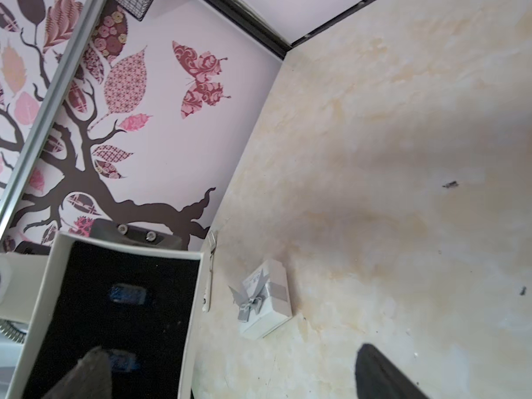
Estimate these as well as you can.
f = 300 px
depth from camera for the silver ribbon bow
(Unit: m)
0.395
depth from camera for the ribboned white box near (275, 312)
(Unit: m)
0.360
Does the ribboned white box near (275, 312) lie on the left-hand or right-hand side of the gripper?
right
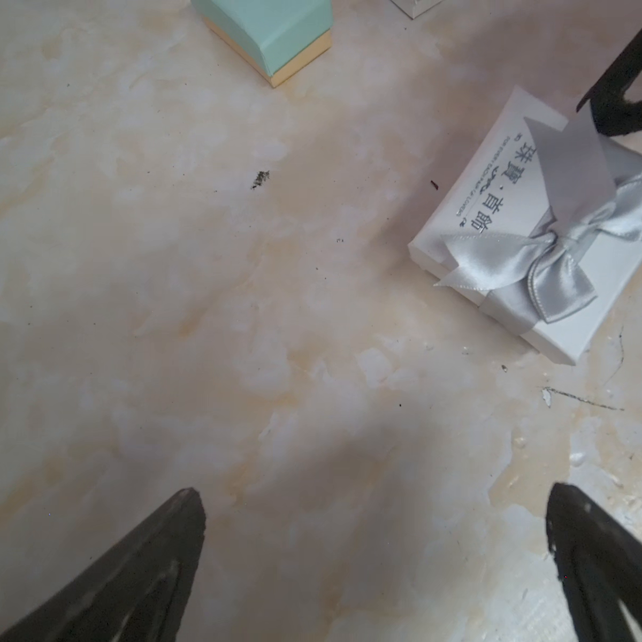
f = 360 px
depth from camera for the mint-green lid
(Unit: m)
0.199
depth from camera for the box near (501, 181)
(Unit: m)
0.139
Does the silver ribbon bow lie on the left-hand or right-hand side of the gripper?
right
